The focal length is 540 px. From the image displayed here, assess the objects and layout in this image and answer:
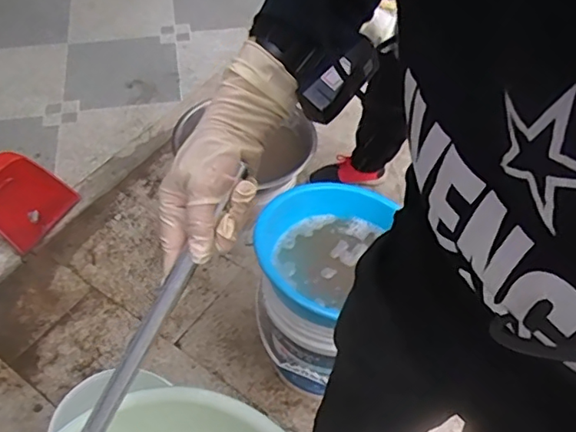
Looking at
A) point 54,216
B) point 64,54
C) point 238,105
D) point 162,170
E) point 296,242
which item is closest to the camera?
point 238,105

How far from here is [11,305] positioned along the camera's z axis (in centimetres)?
134.9

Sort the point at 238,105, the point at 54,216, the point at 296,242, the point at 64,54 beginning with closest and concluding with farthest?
the point at 238,105 → the point at 296,242 → the point at 54,216 → the point at 64,54

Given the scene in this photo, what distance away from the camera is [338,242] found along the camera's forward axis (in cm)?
110.3

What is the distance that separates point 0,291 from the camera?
1370mm

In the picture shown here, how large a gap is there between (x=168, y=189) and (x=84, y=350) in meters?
0.994

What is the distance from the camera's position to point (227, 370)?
1273mm

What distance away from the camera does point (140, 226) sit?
153.3cm

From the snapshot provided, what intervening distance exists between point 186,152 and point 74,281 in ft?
3.716

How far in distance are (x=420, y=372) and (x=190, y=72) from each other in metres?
1.583

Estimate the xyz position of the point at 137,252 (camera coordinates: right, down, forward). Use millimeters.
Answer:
(-421, 102, 1480)

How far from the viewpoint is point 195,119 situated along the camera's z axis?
4.387 feet

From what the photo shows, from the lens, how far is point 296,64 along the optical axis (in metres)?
0.440

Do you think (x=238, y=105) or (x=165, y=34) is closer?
(x=238, y=105)

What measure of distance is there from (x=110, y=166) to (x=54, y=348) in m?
0.605

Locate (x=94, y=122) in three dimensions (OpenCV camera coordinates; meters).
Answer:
(-0.633, -0.306, 1.761)

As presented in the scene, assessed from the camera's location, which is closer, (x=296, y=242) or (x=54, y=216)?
(x=296, y=242)

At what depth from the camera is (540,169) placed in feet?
0.690

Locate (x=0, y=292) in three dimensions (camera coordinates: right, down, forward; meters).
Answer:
(-0.762, 0.202, 1.369)

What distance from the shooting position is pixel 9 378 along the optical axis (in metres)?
1.219

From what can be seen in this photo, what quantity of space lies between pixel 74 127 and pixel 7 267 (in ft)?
1.782

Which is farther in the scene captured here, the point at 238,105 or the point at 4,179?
the point at 4,179

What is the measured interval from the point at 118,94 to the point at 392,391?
59.63 inches
